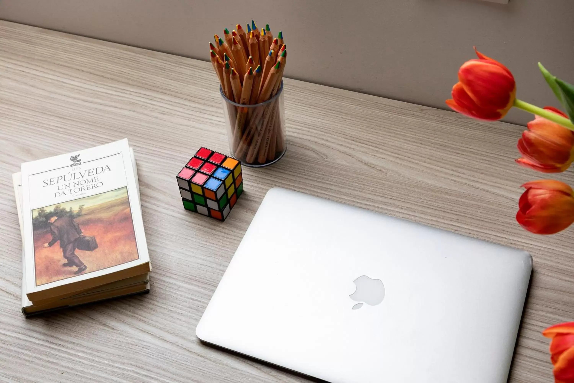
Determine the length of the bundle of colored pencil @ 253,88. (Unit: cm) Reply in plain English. Approximately 17.0 cm.
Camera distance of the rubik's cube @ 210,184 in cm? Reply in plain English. It's 93.4 cm away.
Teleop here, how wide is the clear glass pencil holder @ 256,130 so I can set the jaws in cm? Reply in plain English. Around 7.8 cm across.
